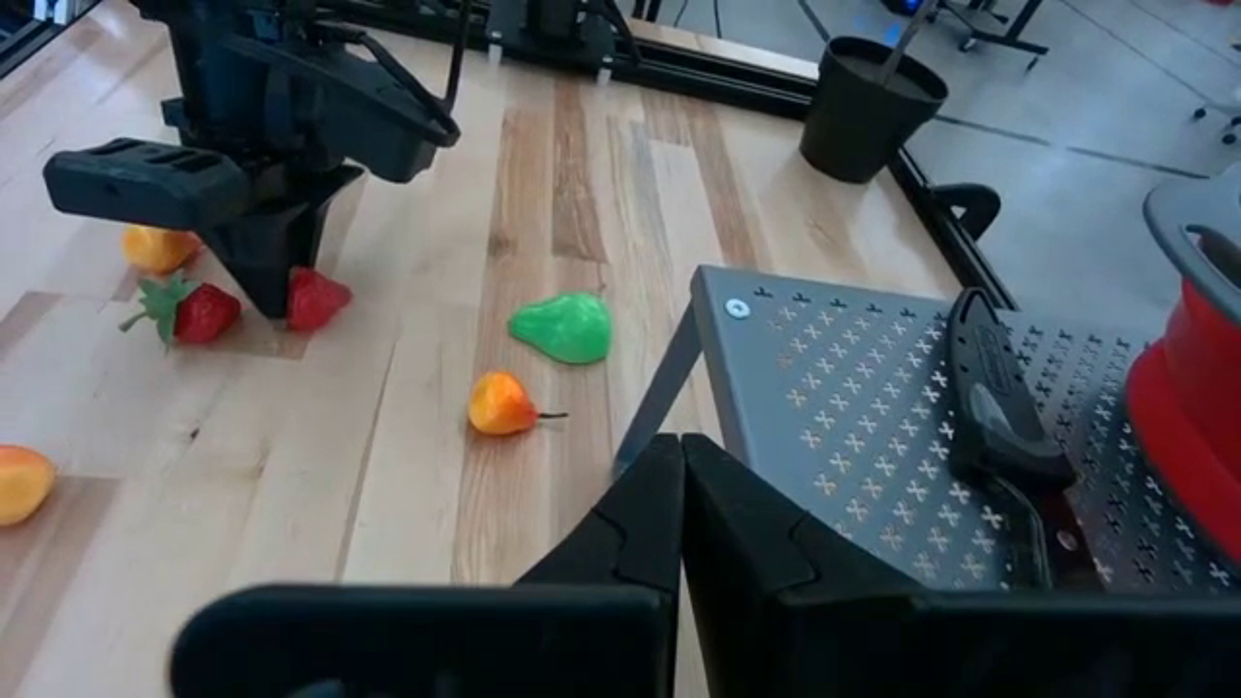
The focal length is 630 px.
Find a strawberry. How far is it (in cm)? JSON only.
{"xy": [320, 293], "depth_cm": 33.7}
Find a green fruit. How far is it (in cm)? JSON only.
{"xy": [563, 322], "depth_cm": 37.0}
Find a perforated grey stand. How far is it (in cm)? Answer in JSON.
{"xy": [821, 351], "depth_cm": 22.3}
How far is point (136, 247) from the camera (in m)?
0.33
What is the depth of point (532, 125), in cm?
54.0
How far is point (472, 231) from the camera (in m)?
0.43
